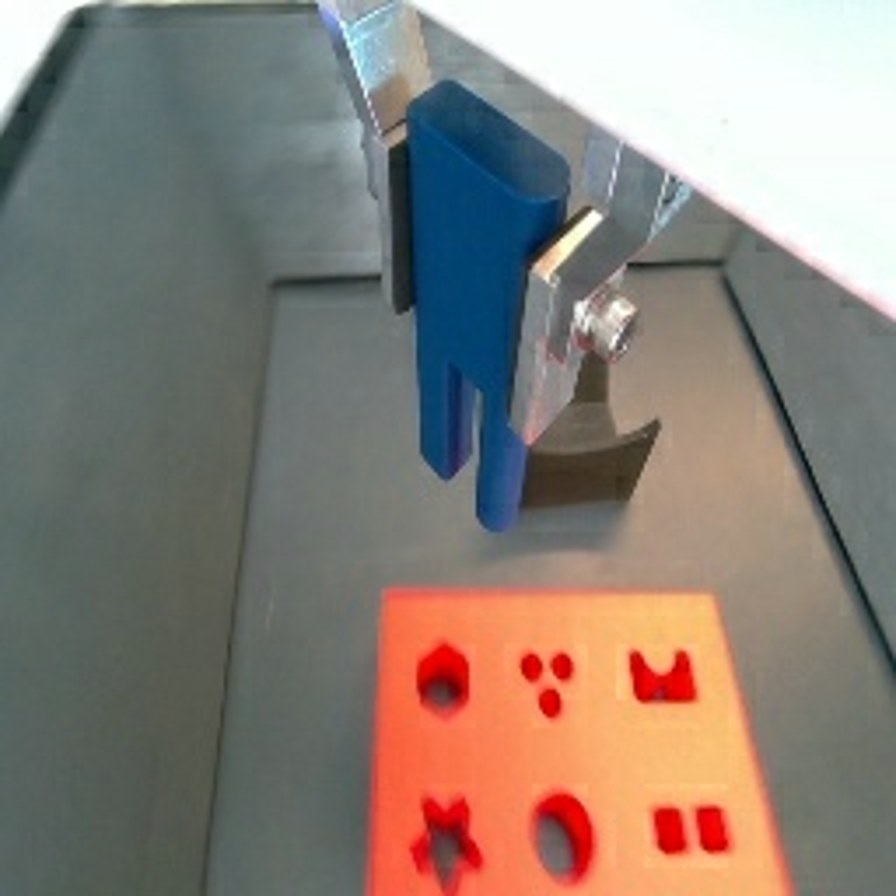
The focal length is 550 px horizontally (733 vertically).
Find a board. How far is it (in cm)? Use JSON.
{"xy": [561, 743], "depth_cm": 33.1}
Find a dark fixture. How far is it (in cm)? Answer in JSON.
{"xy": [596, 463], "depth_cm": 43.5}
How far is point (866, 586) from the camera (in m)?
0.433
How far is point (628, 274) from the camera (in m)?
0.607
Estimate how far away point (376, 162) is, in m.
0.130
